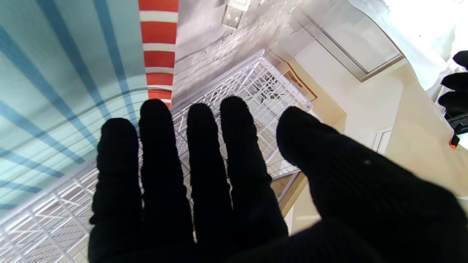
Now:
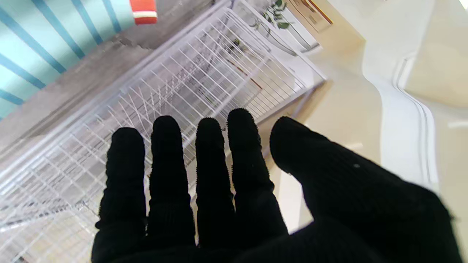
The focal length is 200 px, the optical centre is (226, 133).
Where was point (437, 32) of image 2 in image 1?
[407, 112]
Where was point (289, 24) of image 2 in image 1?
[279, 95]
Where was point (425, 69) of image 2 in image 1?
[400, 142]
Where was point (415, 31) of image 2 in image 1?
[388, 110]
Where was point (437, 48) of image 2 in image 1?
[408, 125]
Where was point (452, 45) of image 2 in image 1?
[421, 123]
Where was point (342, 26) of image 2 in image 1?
[325, 100]
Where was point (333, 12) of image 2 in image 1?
[318, 88]
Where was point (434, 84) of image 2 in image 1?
[409, 156]
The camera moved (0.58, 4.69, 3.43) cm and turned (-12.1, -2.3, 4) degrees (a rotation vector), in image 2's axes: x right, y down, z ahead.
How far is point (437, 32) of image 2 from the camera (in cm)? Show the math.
In image 1: (407, 112)
Lens distortion: too large to triangulate
Depth ~ 56.0 cm
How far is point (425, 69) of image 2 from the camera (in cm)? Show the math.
In image 1: (400, 142)
Lens distortion: too large to triangulate
Depth ~ 59.2 cm
